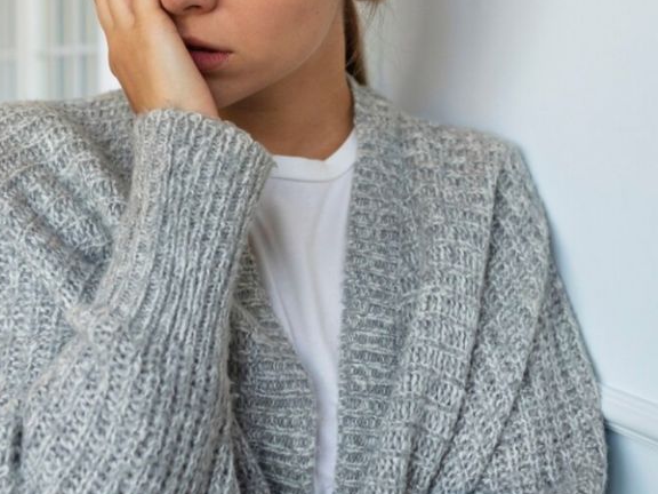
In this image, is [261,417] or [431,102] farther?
[431,102]

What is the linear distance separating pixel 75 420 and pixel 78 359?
5 centimetres

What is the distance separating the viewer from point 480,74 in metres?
1.21

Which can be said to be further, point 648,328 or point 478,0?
point 478,0

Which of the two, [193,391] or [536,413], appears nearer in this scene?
[193,391]

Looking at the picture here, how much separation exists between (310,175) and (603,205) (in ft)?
1.00

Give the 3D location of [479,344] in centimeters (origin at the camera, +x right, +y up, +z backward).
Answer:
(14, -9, -102)

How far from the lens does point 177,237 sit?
846mm

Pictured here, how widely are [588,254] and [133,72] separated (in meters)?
0.47

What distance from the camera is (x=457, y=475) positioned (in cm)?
98

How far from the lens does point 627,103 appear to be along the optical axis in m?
0.98

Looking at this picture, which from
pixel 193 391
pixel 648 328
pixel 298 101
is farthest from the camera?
pixel 298 101

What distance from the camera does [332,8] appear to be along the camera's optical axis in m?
1.09

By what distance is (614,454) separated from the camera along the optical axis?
1060 mm

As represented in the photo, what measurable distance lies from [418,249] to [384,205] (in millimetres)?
62

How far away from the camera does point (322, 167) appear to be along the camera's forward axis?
45.2 inches

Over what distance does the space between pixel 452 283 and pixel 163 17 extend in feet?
1.21

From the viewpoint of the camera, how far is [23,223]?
0.89 metres

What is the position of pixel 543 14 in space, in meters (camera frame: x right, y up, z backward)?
(0.22, 0.24, -1.10)

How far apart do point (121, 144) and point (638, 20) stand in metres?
0.49

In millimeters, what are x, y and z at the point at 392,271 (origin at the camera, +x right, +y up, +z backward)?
(63, -25, -1070)

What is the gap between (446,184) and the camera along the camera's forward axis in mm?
1101

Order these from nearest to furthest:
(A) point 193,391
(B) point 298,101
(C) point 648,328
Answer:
(A) point 193,391, (C) point 648,328, (B) point 298,101
